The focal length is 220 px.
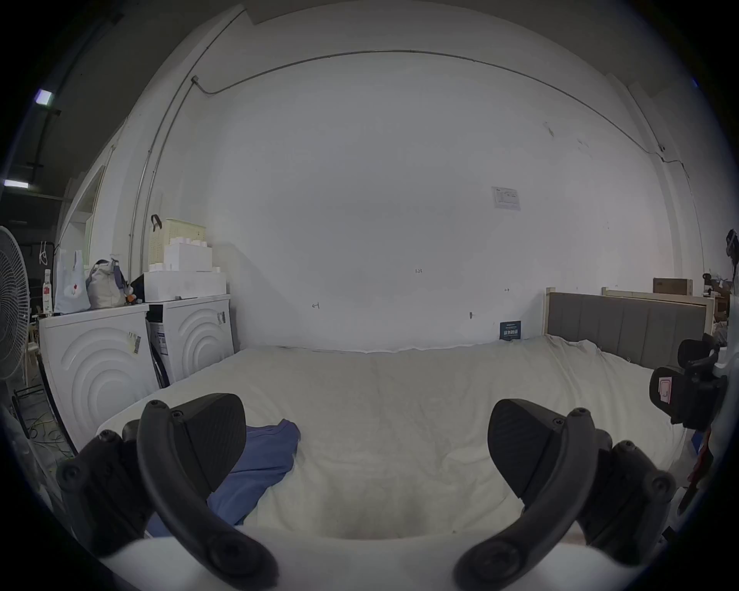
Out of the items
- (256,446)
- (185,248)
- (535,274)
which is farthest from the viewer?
(535,274)

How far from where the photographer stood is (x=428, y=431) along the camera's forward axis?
476 mm

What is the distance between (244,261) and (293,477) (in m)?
1.41

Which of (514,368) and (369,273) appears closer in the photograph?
(514,368)

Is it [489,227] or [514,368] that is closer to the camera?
[514,368]

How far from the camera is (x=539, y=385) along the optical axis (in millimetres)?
587

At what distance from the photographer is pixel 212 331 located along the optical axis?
1.07 metres

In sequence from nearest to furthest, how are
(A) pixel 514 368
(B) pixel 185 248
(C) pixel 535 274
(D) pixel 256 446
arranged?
(D) pixel 256 446, (A) pixel 514 368, (B) pixel 185 248, (C) pixel 535 274

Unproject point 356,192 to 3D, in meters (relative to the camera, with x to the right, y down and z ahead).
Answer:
(-0.088, -0.661, 1.293)

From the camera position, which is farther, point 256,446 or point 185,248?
point 185,248

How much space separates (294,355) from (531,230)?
68.42 inches

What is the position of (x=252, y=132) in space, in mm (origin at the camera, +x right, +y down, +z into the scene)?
(-976, -1364, 1303)

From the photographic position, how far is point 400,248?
1296 mm

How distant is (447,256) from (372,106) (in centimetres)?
127.4

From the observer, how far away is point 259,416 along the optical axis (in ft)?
1.73

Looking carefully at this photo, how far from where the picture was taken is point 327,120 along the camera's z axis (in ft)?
4.15

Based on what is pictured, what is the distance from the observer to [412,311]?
1.31 m

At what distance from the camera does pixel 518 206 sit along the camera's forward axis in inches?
48.34

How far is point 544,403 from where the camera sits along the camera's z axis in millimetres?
485

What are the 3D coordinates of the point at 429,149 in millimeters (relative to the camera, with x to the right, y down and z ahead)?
(409, -1006, 1244)

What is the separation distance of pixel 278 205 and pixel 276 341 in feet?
3.04

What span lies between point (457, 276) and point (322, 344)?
0.95 m

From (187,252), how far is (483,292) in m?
1.78
